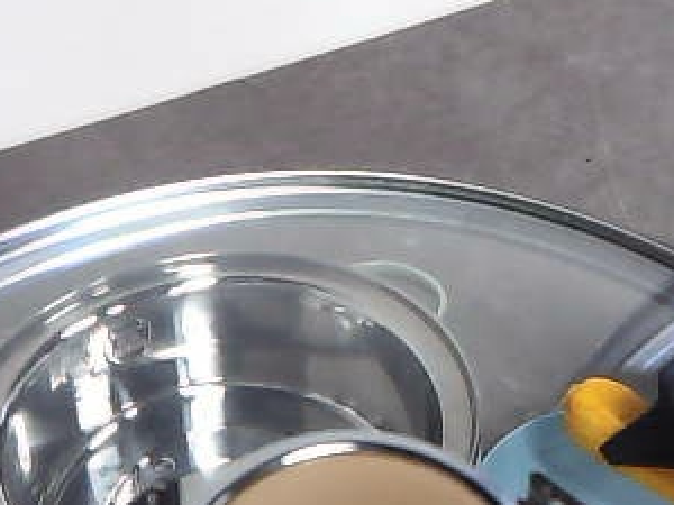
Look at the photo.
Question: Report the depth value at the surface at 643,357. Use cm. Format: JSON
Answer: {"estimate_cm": 20.0}

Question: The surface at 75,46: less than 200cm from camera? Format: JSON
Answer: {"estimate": true}

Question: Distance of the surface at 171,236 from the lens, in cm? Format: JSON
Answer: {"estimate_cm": 20.4}

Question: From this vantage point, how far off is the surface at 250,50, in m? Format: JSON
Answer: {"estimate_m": 1.002}

